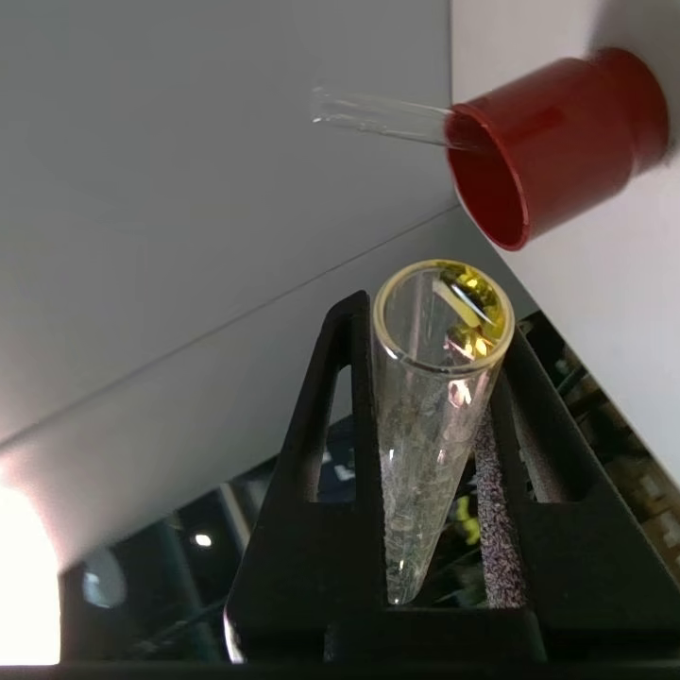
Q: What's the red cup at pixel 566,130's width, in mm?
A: 73mm
